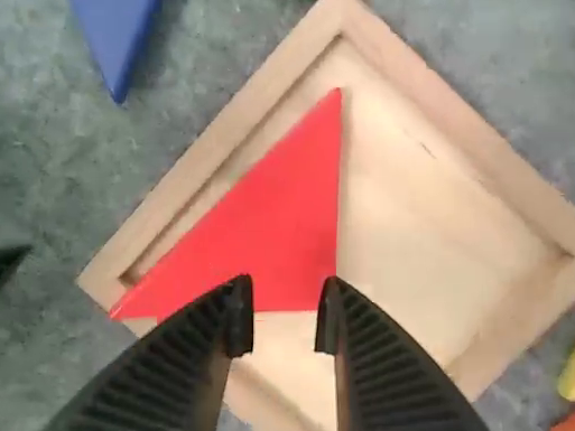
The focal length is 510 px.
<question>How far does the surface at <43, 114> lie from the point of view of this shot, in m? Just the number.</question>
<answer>0.154</answer>
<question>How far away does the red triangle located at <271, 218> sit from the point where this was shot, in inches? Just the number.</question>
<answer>6.4</answer>
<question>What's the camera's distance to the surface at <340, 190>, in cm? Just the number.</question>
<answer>16.5</answer>
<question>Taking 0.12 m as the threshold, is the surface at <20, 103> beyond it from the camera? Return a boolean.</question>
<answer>True</answer>
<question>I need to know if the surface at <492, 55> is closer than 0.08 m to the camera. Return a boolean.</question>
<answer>False</answer>
